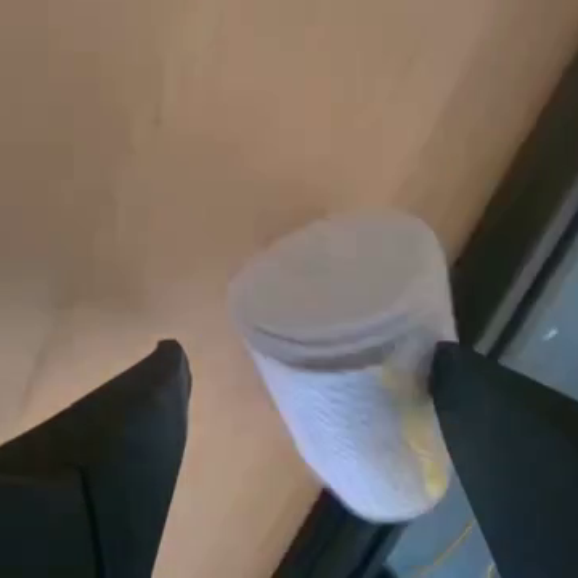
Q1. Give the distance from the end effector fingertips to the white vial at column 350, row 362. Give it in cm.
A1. Roughly 1.4cm.

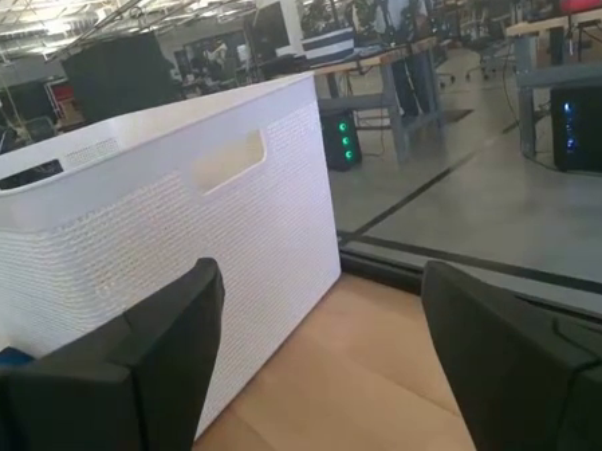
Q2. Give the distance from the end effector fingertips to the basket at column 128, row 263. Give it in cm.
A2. Roughly 19.7cm.

